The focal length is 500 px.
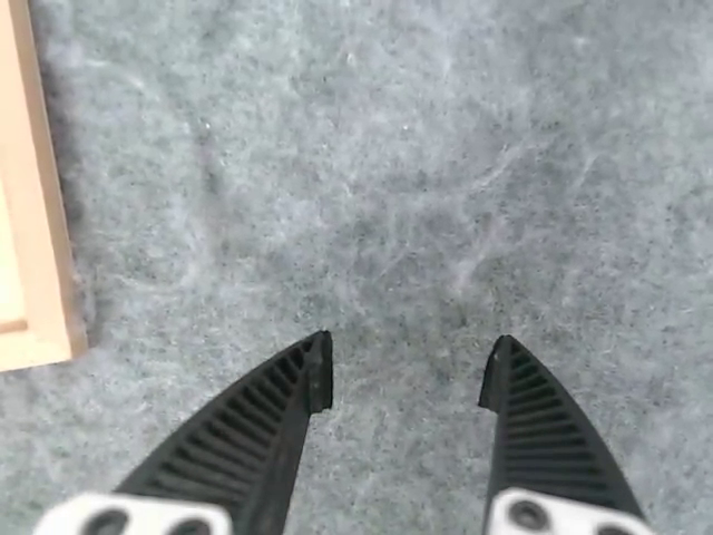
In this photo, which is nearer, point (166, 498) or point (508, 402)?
point (166, 498)

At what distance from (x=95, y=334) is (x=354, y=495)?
8.8 centimetres

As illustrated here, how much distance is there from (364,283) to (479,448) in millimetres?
60

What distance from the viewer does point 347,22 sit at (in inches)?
5.69

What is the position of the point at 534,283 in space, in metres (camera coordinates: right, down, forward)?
(0.054, 0.007, 0.151)

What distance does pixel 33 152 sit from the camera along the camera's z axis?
0.435 feet

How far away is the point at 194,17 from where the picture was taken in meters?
0.143

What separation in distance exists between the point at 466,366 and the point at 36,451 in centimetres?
12.6

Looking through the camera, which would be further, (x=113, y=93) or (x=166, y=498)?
(x=113, y=93)

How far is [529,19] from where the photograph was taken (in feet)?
0.481

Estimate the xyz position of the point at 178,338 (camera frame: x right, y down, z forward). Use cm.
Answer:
(-5.0, 2.2, 14.6)

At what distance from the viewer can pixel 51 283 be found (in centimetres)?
13.4

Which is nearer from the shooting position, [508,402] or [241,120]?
[508,402]

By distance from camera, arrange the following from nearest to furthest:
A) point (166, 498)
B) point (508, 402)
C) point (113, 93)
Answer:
point (166, 498), point (508, 402), point (113, 93)

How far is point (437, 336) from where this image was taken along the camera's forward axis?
0.490 ft

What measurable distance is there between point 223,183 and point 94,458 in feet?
0.285

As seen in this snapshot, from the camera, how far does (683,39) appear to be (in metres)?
0.149

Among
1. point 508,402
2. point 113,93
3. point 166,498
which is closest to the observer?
point 166,498

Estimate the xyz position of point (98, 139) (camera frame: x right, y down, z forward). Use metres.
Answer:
(-0.071, -0.034, 0.142)

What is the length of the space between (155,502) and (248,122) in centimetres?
10.3

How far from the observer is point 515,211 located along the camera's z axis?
0.149 metres

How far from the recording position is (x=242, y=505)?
0.078 meters

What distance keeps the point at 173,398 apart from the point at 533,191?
0.121 meters
